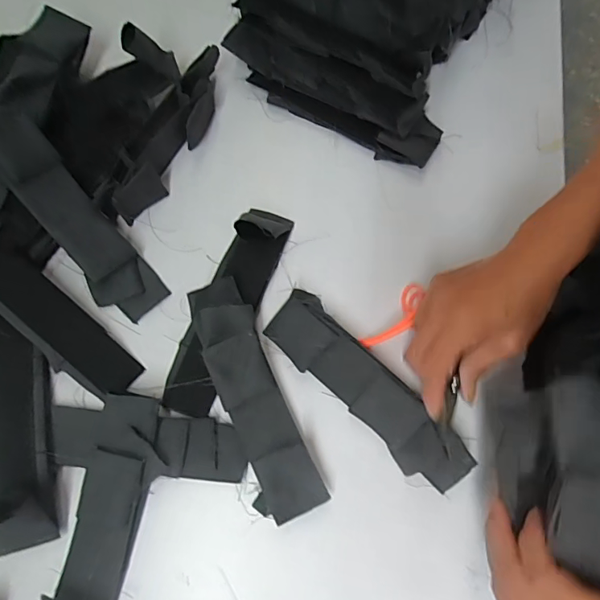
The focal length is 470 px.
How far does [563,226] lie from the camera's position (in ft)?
1.00

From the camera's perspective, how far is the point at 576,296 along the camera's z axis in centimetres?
37.2

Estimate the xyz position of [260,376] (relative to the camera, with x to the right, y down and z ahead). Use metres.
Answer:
(-0.033, 0.063, 0.385)

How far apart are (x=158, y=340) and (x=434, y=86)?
370 mm

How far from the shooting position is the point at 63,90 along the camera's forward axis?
0.46 metres

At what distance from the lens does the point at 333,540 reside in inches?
14.72

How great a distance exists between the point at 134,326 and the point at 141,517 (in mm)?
160

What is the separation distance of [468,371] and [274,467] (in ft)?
0.54

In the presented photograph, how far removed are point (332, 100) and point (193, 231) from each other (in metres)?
0.19

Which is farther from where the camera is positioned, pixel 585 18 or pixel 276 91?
pixel 585 18

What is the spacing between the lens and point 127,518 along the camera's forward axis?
36.1 centimetres

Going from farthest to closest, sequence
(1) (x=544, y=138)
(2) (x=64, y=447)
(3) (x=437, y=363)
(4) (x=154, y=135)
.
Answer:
(1) (x=544, y=138)
(4) (x=154, y=135)
(2) (x=64, y=447)
(3) (x=437, y=363)

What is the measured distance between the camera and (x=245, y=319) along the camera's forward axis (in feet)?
1.27

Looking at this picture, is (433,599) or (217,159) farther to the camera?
(217,159)

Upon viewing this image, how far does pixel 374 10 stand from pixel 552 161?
8.95 inches

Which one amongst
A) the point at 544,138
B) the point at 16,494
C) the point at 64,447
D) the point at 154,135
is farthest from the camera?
the point at 544,138

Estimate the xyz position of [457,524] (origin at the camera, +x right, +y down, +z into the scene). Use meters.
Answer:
(0.125, 0.178, 0.370)

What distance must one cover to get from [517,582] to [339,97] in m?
0.41

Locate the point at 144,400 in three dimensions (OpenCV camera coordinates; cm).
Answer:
(-12.5, 8.0, 37.4)

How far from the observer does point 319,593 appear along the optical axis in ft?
1.20

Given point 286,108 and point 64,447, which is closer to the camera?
point 64,447

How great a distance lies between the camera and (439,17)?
416 millimetres

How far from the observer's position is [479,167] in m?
0.47
